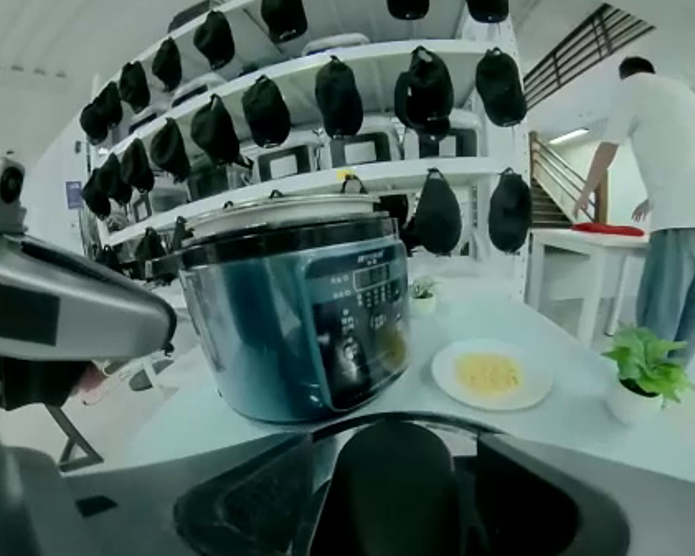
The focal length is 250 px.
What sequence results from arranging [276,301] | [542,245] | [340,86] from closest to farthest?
[276,301]
[340,86]
[542,245]

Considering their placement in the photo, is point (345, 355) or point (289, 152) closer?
point (345, 355)

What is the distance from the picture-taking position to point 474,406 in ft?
0.697

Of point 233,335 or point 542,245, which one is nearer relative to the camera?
point 233,335

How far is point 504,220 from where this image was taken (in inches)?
26.32

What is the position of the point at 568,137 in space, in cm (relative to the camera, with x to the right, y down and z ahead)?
(421.3, -301.1, 354.9)

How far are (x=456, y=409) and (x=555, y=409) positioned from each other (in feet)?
0.356

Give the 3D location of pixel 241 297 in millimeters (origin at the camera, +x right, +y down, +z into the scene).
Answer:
(-79, 13, 183)

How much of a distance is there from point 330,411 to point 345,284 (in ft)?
0.388

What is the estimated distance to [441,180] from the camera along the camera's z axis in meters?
0.695

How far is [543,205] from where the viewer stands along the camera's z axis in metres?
3.498

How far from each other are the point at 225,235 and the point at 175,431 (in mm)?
243

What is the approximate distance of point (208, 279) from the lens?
18.6 cm

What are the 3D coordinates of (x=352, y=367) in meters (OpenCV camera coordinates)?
(0.003, 0.077, 0.206)

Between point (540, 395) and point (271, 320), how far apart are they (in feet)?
0.925

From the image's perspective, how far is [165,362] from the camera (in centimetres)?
145.1

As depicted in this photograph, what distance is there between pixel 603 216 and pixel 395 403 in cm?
429.0

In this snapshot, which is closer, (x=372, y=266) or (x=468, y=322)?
(x=372, y=266)

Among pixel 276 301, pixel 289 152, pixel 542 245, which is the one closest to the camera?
pixel 276 301

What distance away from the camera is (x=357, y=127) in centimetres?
76.7

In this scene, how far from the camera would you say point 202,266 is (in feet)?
0.612

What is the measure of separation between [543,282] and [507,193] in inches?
41.60

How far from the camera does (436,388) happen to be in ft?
0.839
